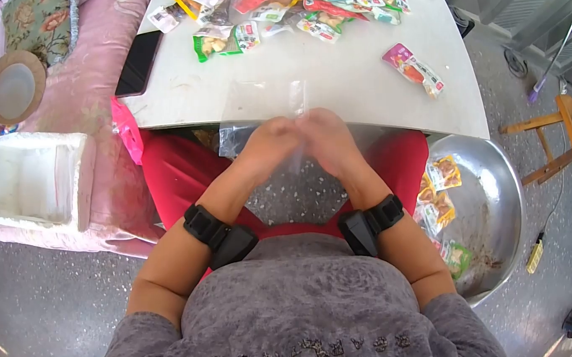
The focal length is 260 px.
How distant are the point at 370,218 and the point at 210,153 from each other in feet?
1.23

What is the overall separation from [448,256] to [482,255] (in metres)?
0.20

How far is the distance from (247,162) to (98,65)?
21.43 inches

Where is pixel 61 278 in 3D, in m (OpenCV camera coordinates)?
(-1.052, 0.441, 0.782)

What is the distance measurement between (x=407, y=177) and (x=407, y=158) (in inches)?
1.39

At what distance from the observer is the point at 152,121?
0.42 m

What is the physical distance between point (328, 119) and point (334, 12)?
10.51 inches

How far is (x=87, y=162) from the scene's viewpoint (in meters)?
0.43

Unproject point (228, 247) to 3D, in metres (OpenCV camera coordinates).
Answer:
(-0.071, 0.083, 0.299)

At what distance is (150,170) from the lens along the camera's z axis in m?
0.45

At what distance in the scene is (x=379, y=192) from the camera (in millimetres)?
327

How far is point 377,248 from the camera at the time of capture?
1.063 ft

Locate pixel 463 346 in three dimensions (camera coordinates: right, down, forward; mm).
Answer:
(156, 141, 146)

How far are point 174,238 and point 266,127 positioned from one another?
18.6 cm

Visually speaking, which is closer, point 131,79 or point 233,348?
point 233,348

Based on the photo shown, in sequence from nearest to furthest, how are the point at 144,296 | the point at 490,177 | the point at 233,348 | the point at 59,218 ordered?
the point at 233,348 → the point at 144,296 → the point at 59,218 → the point at 490,177

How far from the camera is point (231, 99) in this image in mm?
429

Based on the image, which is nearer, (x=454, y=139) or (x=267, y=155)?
(x=267, y=155)

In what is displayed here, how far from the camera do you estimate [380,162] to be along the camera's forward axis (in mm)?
434

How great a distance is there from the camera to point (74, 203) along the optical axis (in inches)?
15.48

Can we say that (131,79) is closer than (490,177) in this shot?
Yes

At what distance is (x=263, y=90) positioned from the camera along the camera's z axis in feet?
1.42

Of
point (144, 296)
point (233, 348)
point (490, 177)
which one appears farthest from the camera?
point (490, 177)
